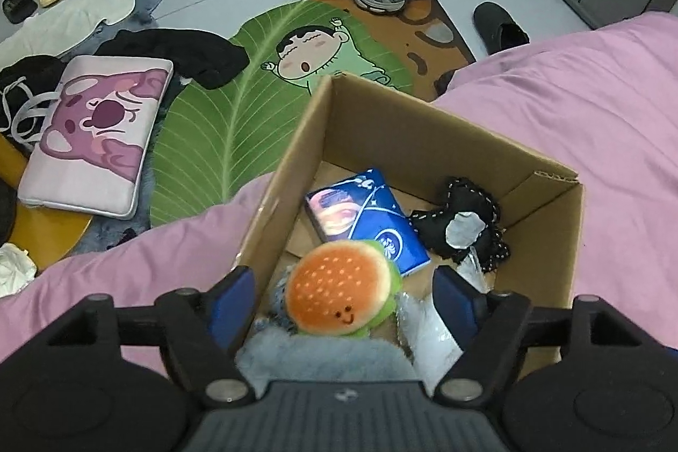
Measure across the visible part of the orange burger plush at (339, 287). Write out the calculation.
Real size ~ 5.7 cm
Edges: (284, 286), (401, 289)
Size in pixels = sqrt((401 - 284)**2 + (289 - 286)**2) = 117 px
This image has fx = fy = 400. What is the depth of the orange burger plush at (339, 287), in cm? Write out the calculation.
Distance from the camera = focal length * real size / size in pixels = 400 * 5.7 / 117 = 19.5 cm
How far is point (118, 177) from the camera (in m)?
0.630
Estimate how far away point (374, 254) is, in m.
0.190
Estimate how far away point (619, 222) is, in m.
0.257
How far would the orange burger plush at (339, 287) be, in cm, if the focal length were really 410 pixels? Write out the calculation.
Distance from the camera = focal length * real size / size in pixels = 410 * 5.7 / 117 = 20.0 cm
